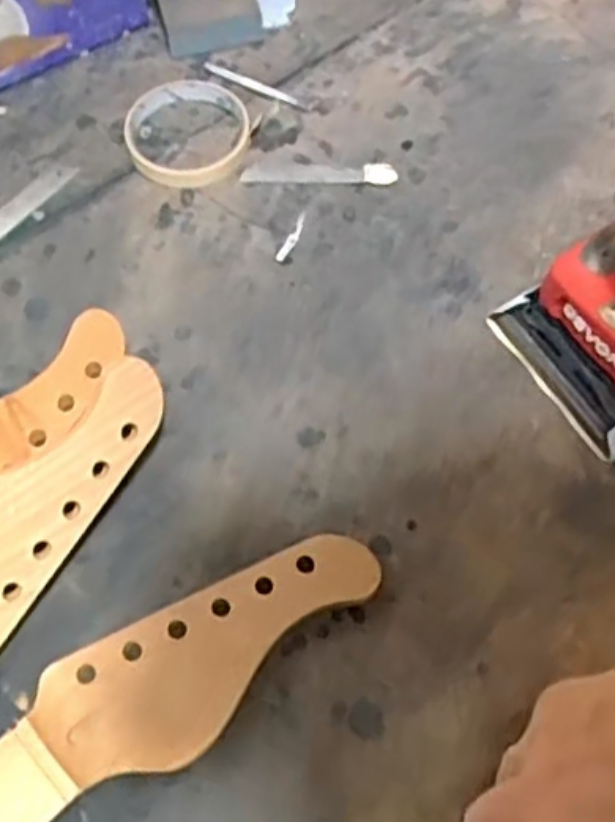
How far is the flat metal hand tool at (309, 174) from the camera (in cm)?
60.2
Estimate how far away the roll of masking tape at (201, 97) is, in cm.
61.3
